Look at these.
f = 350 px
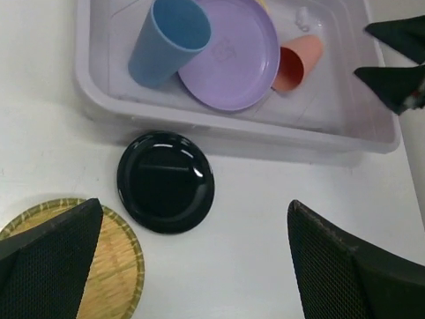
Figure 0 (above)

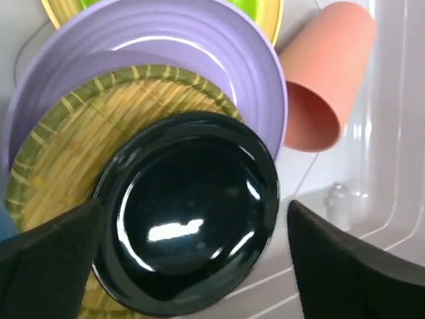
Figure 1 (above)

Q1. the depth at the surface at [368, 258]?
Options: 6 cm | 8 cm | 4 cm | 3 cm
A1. 8 cm

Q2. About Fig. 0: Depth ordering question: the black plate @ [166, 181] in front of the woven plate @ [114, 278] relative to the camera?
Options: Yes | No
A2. No

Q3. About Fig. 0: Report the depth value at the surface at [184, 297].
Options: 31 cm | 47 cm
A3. 47 cm

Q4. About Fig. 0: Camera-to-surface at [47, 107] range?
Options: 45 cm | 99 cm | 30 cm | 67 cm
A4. 45 cm

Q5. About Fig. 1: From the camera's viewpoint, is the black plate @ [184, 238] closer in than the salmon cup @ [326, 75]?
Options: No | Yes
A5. Yes

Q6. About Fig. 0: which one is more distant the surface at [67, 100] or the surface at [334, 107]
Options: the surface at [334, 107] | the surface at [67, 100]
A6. the surface at [334, 107]

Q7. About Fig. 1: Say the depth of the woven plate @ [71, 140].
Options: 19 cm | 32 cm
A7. 19 cm

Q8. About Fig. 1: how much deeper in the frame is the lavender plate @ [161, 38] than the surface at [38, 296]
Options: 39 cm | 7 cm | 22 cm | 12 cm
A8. 12 cm

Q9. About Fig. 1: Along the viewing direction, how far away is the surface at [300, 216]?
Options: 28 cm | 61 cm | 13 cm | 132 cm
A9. 13 cm

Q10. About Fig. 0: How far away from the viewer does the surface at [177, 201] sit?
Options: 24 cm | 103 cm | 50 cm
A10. 50 cm

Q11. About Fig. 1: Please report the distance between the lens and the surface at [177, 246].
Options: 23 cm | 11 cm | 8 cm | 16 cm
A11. 23 cm

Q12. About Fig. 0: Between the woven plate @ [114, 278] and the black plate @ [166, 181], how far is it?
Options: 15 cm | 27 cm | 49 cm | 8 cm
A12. 15 cm

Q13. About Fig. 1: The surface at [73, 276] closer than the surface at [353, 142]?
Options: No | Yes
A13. Yes

